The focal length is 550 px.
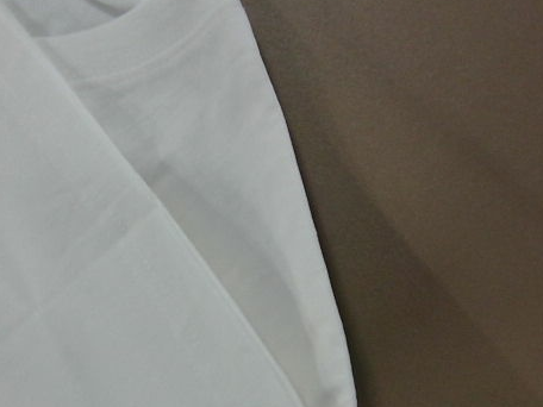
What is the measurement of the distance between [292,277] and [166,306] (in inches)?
1.94

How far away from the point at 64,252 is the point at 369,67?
135 mm

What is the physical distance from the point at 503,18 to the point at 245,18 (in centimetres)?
9.1

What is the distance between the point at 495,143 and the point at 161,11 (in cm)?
13.2

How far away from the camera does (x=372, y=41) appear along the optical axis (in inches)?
7.76

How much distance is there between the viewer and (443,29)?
0.19 m

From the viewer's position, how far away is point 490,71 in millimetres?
187

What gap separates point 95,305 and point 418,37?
0.15 metres

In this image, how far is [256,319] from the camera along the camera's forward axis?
0.615ft

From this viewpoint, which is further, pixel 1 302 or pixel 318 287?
pixel 1 302

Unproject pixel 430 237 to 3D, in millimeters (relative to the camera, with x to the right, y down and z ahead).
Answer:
(54, 12, 187)

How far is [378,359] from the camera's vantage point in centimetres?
18.8

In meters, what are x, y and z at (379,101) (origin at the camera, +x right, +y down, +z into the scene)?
(0.038, -0.036, 0.195)

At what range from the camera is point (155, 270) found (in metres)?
0.20

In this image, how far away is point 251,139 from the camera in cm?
20.4

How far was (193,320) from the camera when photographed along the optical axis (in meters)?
0.20

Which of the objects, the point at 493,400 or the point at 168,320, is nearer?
the point at 493,400

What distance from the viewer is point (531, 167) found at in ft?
0.60

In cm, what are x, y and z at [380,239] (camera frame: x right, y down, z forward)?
(3.8, 1.3, 19.1)

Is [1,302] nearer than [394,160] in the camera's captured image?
No

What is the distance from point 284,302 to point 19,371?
0.11 metres
